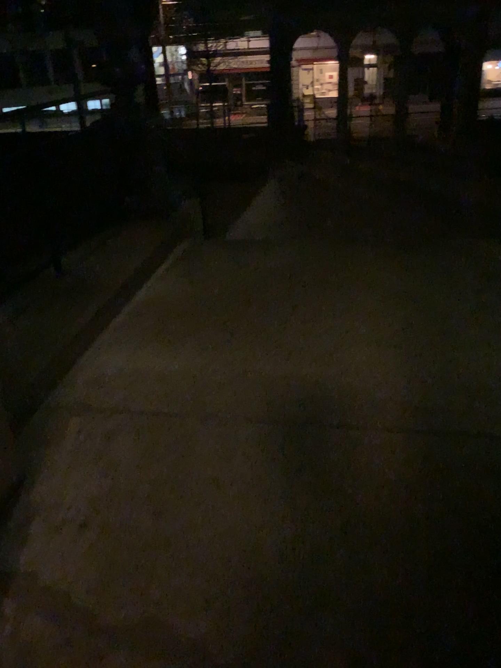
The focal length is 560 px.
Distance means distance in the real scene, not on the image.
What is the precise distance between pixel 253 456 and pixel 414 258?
2.38 metres

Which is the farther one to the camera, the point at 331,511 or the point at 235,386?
the point at 235,386

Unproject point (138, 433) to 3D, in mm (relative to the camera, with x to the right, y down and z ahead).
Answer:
(-473, 453, 2365)

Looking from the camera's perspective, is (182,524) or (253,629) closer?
(253,629)

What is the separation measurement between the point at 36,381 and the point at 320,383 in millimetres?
1315

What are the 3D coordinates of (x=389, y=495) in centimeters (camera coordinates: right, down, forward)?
(49, 59, 196)

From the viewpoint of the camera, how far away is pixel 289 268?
156 inches

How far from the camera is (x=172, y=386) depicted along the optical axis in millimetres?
2678

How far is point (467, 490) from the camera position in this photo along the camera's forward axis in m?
1.95

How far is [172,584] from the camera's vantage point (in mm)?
1691

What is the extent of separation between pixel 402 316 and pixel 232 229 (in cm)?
211

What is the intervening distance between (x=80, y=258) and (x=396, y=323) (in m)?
2.15

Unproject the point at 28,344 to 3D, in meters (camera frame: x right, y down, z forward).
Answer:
(-1.06, 0.09, 2.68)

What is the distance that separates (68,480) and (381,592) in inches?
47.5

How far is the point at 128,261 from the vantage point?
12.6 ft

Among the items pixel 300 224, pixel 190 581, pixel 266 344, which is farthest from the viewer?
pixel 300 224

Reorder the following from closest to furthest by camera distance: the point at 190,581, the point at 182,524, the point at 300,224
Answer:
the point at 190,581
the point at 182,524
the point at 300,224

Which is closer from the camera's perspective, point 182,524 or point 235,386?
point 182,524

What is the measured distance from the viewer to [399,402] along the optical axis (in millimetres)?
2453

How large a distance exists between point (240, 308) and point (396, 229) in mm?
1939

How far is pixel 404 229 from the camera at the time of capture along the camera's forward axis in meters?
4.65

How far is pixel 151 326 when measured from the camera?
10.6 feet

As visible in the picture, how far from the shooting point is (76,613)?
1.62 meters
